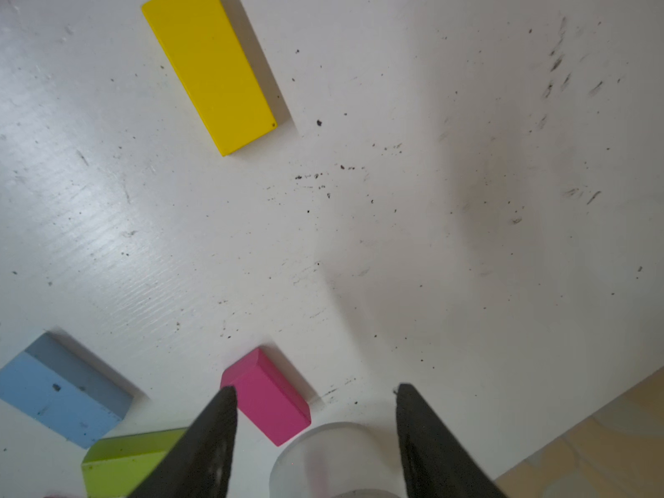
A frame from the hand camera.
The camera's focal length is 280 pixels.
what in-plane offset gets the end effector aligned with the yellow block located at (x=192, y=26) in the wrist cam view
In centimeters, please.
left by 5.2; up by 11.2
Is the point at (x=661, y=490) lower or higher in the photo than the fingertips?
lower
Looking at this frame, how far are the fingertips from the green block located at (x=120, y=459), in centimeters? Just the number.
15.2
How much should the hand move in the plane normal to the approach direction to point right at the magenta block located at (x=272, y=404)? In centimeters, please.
left by 2.7; down by 7.5
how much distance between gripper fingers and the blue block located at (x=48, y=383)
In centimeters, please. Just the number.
14.7
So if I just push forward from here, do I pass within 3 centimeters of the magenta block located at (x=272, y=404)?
no
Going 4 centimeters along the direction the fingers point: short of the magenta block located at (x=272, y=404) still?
yes
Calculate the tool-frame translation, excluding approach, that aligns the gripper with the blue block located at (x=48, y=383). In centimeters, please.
left by 13.8; down by 3.6
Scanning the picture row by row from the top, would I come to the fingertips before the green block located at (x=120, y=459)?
yes
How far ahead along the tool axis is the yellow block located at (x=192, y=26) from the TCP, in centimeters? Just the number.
8.1
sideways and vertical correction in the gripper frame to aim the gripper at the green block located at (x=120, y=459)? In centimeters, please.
left by 11.6; down by 9.4
